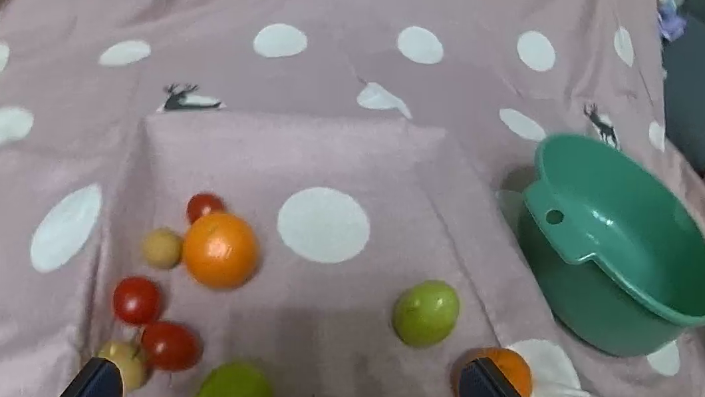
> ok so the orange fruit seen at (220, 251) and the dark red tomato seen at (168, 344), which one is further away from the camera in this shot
The orange fruit is deeper.
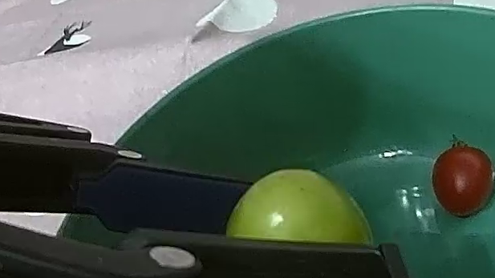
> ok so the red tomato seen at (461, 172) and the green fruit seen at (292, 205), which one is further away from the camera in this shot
The red tomato is deeper.
